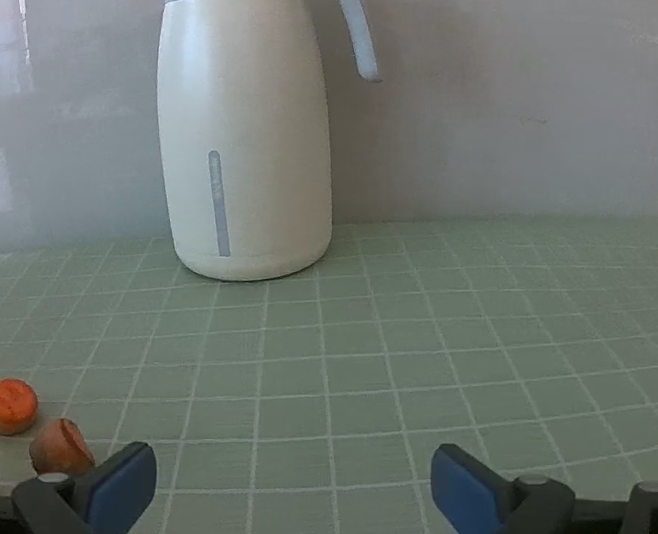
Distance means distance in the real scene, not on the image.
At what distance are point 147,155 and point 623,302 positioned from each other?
0.435 metres

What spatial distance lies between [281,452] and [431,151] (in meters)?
0.344

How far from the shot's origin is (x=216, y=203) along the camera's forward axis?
1.258 ft

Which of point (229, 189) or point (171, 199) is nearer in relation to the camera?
point (229, 189)

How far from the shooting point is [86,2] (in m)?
0.436

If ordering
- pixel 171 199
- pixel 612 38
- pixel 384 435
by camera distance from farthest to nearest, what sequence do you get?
1. pixel 612 38
2. pixel 171 199
3. pixel 384 435

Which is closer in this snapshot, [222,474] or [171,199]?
[222,474]

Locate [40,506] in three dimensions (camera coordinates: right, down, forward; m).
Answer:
(-0.046, 0.037, 0.073)

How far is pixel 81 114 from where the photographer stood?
479 millimetres

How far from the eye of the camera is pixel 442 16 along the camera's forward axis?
18.02 inches

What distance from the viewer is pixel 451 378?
304mm

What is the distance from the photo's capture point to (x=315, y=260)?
1.440 ft

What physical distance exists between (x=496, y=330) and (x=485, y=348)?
23mm

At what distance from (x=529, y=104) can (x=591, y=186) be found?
0.368ft

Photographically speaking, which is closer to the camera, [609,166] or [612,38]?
[612,38]

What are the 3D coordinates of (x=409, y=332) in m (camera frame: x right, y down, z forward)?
(0.051, 0.041, 0.347)

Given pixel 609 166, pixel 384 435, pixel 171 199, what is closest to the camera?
pixel 384 435

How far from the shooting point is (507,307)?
0.374 m

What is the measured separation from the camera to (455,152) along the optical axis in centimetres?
51.0

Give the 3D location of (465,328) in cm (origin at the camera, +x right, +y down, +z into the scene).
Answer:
(8.9, 3.9, 35.0)

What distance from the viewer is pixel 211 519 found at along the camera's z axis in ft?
0.710

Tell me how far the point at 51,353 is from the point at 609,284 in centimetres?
42.0

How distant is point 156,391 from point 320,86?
24.3 cm
